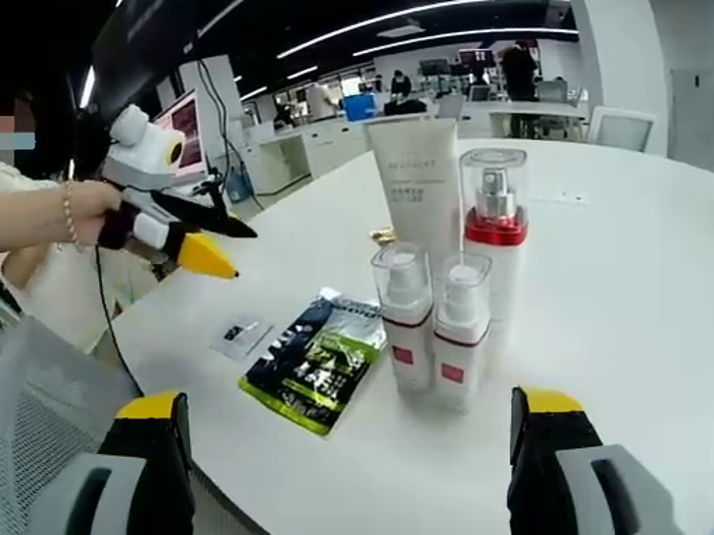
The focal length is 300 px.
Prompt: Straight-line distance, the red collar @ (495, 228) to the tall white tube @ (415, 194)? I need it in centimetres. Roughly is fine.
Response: ~6 cm

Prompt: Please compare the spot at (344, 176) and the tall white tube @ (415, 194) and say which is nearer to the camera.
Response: That would be the tall white tube @ (415, 194).

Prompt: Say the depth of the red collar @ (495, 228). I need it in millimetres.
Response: The camera is 154 mm from the red collar @ (495, 228).

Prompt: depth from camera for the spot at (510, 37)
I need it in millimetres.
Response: Depth: 3474 mm.

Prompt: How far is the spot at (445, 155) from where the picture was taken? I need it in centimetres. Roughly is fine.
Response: Around 16 cm.

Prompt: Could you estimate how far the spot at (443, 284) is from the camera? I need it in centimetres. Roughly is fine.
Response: I'd estimate 15 cm.

